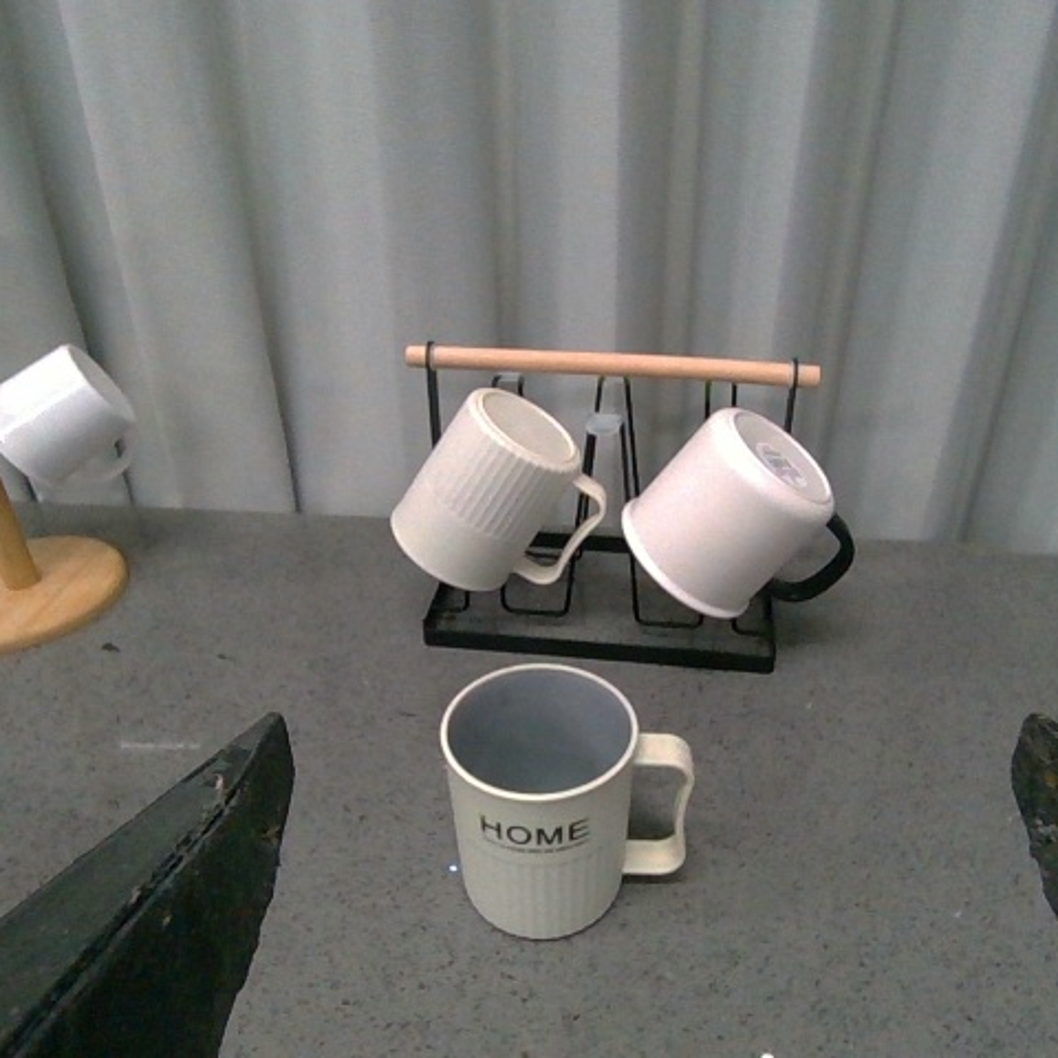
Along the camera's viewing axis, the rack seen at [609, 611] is 59.9 cm out.
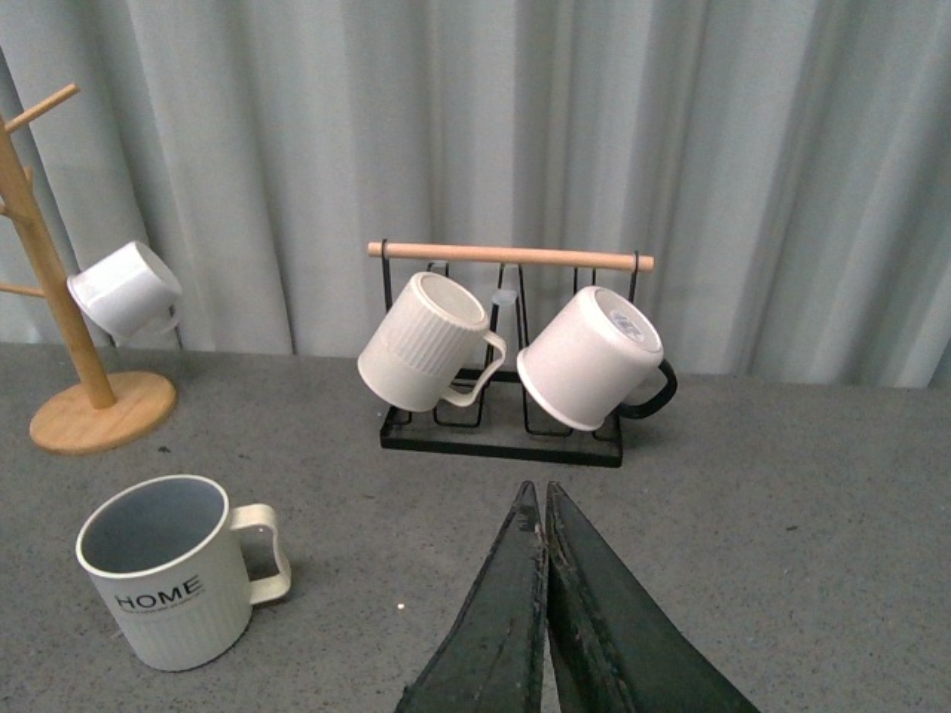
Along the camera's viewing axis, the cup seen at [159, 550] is 37.8 cm out.
